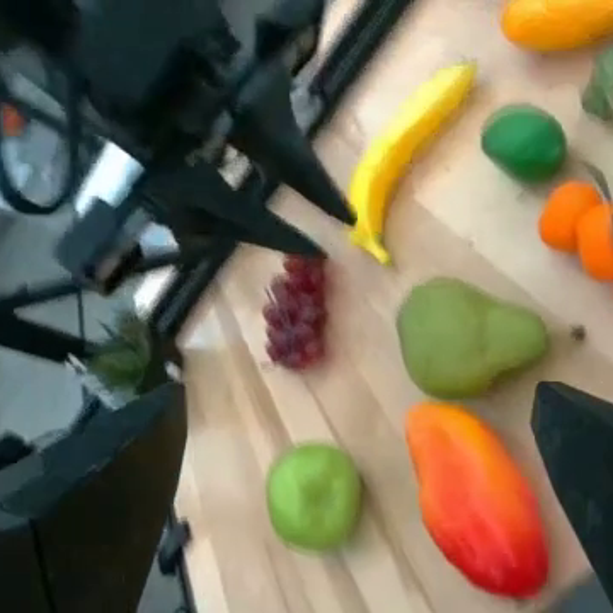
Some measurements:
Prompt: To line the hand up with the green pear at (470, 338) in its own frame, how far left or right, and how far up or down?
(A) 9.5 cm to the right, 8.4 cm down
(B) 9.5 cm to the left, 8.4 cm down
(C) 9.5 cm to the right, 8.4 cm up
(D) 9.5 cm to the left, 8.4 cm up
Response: A

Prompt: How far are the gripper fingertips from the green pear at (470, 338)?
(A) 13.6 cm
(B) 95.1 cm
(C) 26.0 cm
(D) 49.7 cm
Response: C

